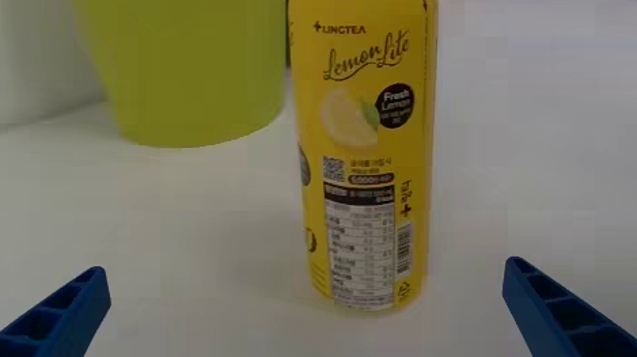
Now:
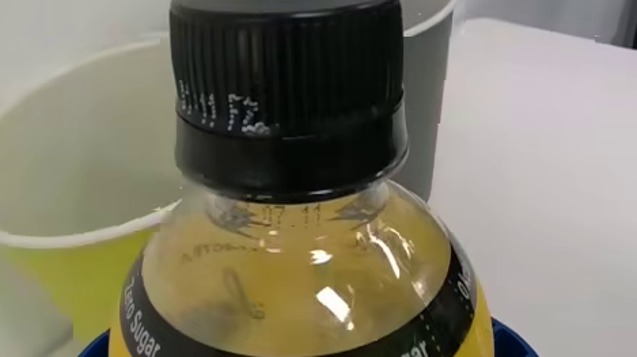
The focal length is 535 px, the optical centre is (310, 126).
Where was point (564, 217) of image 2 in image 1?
[547, 76]
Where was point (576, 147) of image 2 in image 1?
[570, 43]
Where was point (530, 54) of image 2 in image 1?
out of view
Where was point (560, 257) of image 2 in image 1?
[537, 94]
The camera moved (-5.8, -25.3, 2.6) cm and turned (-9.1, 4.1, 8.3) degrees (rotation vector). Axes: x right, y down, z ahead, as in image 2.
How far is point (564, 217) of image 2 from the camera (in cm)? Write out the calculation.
In image 1: (547, 76)
Lens distortion: small
Without the rotation = (547, 76) rotated by (9.1, -4.1, -8.3) degrees = (494, -40)
Disparity in y = -40 - 217 = -257 px
Pixels from centre = -40 - 126 = -166 px
Depth = (focal length × move down - pixels from centre × move ahead) / disparity = (535 × (-25.3) - (-166) × 2.6) / (-257) = (-13535.5 - (-431.6)) / (-257) = -13103.9 / (-257) = 51.0 cm
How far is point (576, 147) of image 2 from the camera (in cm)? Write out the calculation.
In image 1: (570, 43)
Lens distortion: small
Without the rotation = (570, 43) rotated by (9.1, -4.1, -8.3) degrees = (513, -78)
Disparity in y = -78 - 147 = -225 px
Pixels from centre = -78 - 126 = -204 px
Depth = (focal length × move down - pixels from centre × move ahead) / disparity = (535 × (-25.3) - (-204) × 2.6) / (-225) = (-13535.5 - (-530.4)) / (-225) = -13005.1 / (-225) = 57.8 cm
